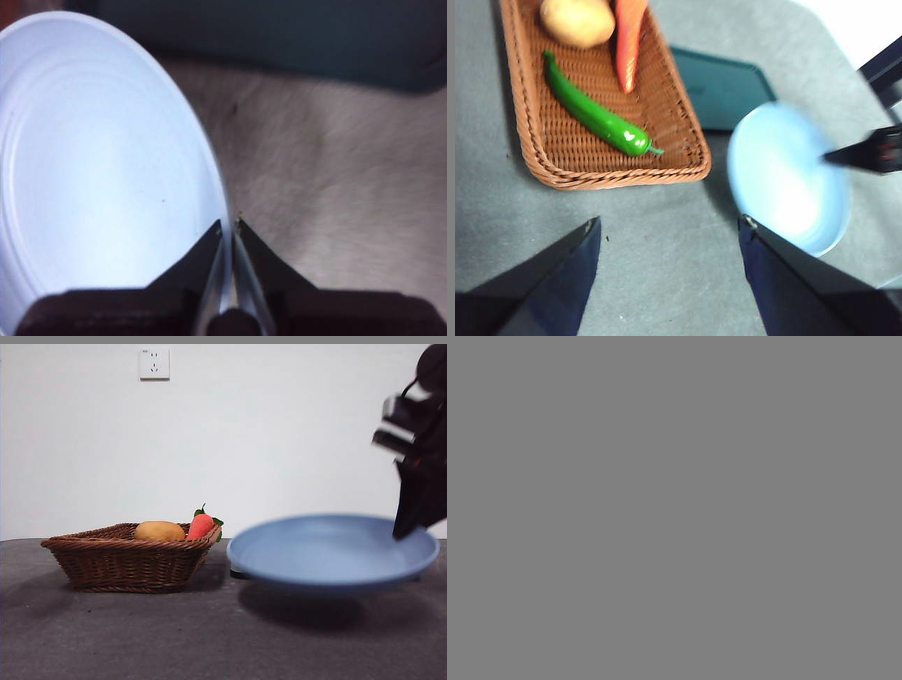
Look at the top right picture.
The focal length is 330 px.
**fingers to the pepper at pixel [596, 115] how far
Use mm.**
236

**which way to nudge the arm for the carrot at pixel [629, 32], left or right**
left

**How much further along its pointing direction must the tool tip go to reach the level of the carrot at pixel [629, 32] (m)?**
0.327

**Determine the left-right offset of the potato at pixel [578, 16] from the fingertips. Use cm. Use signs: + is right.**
-10.0

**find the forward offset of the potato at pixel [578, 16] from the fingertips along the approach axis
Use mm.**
280

